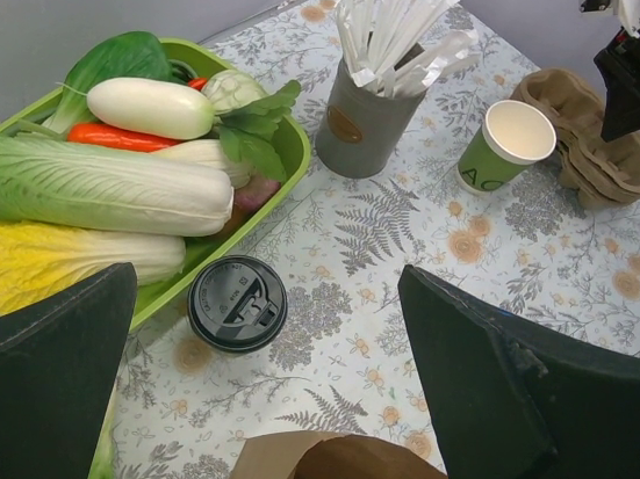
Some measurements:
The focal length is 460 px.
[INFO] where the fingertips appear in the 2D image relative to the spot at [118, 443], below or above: Above
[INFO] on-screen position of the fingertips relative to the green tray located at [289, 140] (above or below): Below
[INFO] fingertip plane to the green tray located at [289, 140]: 344 millimetres
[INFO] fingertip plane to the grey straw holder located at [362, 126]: 338 millimetres
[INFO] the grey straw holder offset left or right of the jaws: Right 104 millimetres
